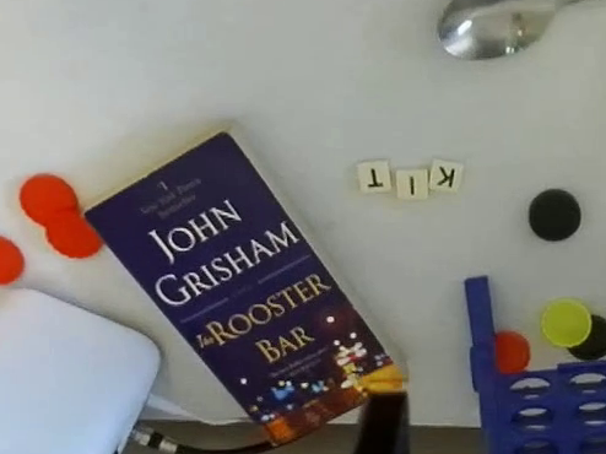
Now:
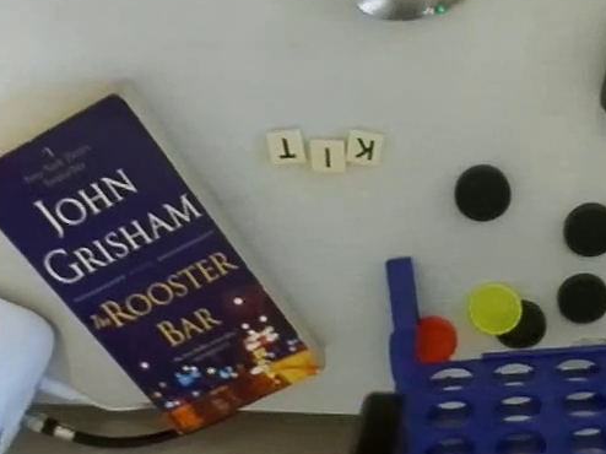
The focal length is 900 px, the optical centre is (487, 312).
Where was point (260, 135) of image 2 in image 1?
[351, 166]
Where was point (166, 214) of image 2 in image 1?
[266, 240]
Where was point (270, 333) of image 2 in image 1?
[359, 348]
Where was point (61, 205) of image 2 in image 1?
[173, 234]
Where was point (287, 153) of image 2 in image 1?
[375, 183]
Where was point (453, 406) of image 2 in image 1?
[534, 413]
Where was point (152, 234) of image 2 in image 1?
[254, 259]
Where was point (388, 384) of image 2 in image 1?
[469, 395]
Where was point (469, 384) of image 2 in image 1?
[546, 392]
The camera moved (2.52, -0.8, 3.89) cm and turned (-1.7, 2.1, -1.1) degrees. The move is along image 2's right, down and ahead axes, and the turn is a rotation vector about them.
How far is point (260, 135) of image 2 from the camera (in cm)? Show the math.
In image 1: (351, 166)
Lens distortion: small
With the camera's turn undone = (351, 166) rotated by (1.7, -2.1, 1.1) degrees = (319, 135)
Disparity in x = 319 - 260 = 59 px
Pixels from centre = 319 - 487 = -168 px
Depth = (focal length * move right - pixels from centre * move ahead) / disparity = (900 * 2.52 - (-168) * 3.89) / 59 = (2268 - (-653.52)) / 59 = 2921.52 / 59 = 49.5 cm
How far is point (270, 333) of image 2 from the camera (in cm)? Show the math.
In image 1: (359, 348)
Lens distortion: small
With the camera's turn undone = (359, 348) rotated by (1.7, -2.1, 1.1) degrees = (325, 319)
Disparity in x = 325 - 270 = 55 px
Pixels from centre = 325 - 487 = -162 px
Depth = (focal length * move right - pixels from centre * move ahead) / disparity = (900 * 2.52 - (-162) * 3.89) / 55 = (2268 - (-630.18)) / 55 = 2898.18 / 55 = 52.7 cm
